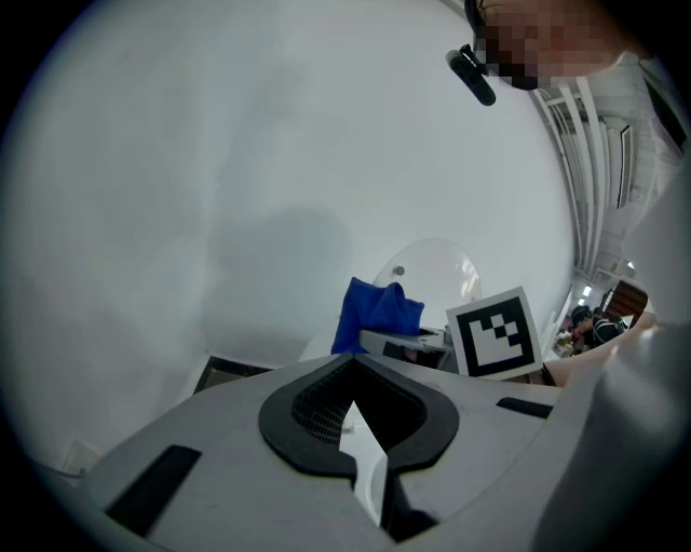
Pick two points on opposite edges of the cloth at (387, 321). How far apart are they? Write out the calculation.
Actual size ~ 10.4 cm
Endpoints: (340, 315), (419, 325)
Size in pixels = sqrt((419 - 340)**2 + (325 - 315)**2) = 80 px
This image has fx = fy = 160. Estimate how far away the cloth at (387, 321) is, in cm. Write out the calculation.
Depth = focal length * actual size / size in pixels = 160 * 10.4 / 80 = 20.8 cm
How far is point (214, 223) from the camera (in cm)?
40.7
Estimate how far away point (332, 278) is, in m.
0.562
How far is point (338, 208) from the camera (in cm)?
49.0
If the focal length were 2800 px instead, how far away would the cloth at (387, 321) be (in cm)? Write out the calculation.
Depth = focal length * actual size / size in pixels = 2800 * 10.4 / 80 = 364.0 cm
